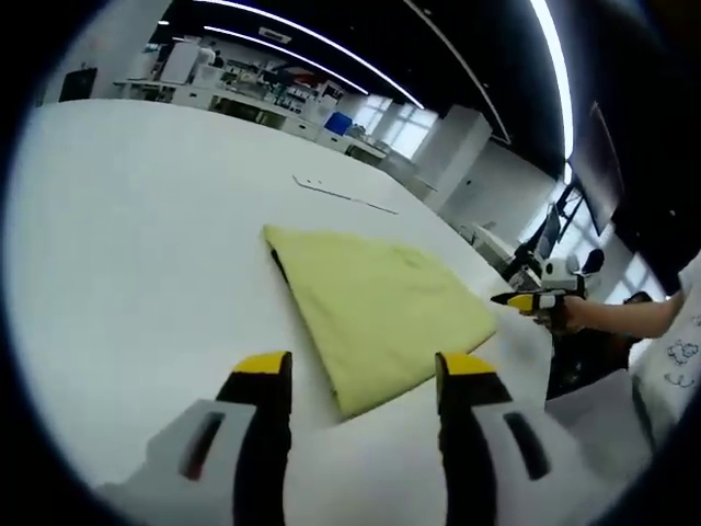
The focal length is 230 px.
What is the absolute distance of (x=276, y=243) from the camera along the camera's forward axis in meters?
0.24

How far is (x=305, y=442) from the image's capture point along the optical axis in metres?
0.10

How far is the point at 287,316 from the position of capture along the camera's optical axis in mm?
179

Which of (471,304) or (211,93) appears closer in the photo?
(471,304)

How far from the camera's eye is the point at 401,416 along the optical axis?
0.15 m

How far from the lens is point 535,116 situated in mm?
2492

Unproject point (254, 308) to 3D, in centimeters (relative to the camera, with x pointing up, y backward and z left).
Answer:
(-4.1, -16.7, 8.5)

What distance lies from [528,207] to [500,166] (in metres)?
1.19

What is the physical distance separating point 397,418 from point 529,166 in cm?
570.4

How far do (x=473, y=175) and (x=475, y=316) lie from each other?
540.1cm

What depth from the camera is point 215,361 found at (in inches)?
4.52

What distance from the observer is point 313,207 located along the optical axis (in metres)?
0.38

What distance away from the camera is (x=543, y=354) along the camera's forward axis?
41.3 cm

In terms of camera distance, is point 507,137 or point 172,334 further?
point 507,137

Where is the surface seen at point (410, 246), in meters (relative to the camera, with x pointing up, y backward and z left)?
(0.022, -0.464, -0.100)

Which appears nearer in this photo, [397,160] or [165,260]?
[165,260]

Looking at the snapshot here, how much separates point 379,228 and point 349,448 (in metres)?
0.39

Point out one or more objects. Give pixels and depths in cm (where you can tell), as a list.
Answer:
- white table [131,241]
- yellow garment [371,313]: 23.4 cm
